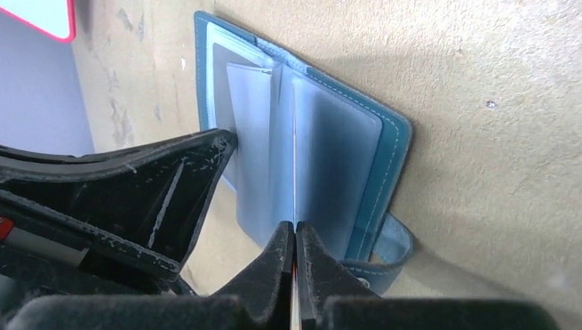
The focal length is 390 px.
Operator: Check if the surface at [325, 148] is closer to camera than the surface at [576, 188]. Answer yes or no.
Robot: No.
Operator: Check if the surface at [401, 312] is closer to camera than the surface at [397, 144]. Answer yes or no.
Robot: Yes.
Operator: Check if the surface at [350, 4] is closer to camera than the surface at [495, 186]. Answer yes or no.
Robot: No.
Operator: how far is it the surface at [325, 148] to the surface at [397, 144]
Robot: roughly 0.040 m
Operator: is the camera less than 0.04 m away from the surface at [574, 192]
Answer yes or no.
Robot: No.
